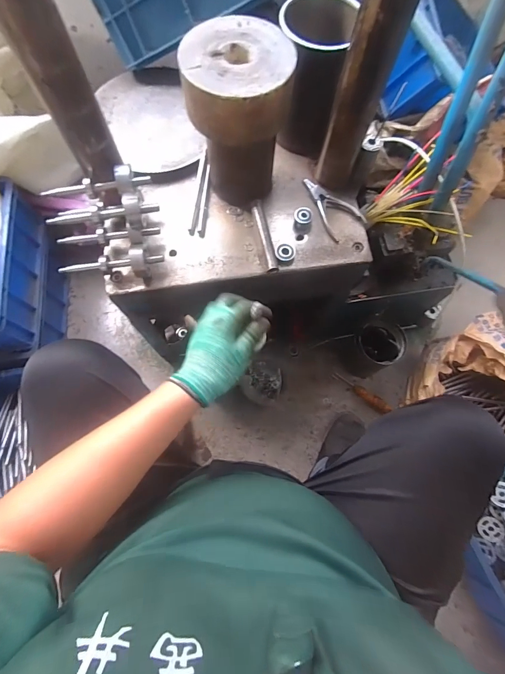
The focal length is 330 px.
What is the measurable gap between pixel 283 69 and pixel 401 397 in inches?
32.20

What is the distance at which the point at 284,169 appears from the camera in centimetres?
64.7

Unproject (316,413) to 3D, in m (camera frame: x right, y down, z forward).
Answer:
(0.178, 0.213, 0.934)

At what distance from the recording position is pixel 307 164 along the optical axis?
65.2 centimetres

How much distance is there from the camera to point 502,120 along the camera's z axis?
1088mm

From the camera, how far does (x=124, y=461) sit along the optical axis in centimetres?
38.9

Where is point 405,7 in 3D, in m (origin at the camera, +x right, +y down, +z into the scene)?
(0.173, -0.372, 0.377)

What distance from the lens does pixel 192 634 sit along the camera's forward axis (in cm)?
22.6

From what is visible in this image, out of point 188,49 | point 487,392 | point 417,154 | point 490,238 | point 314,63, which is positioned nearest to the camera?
point 188,49

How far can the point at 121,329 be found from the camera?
3.263 ft

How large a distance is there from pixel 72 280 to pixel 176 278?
2.062ft

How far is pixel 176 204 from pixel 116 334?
1.679ft

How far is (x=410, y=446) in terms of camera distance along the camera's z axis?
467 millimetres

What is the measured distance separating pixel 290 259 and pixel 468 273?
28.3cm

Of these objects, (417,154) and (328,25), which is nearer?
(328,25)

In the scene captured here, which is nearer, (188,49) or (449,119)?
(188,49)

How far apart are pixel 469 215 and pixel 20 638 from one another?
4.356ft

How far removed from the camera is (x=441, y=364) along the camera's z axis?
82.5 centimetres

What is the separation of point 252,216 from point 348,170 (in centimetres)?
19.2

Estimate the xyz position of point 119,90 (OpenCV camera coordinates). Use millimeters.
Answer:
(-261, -485, 657)

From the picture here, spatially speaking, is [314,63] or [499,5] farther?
[314,63]

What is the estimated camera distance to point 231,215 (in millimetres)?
605

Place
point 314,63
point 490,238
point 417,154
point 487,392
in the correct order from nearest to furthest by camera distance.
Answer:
point 314,63, point 417,154, point 487,392, point 490,238
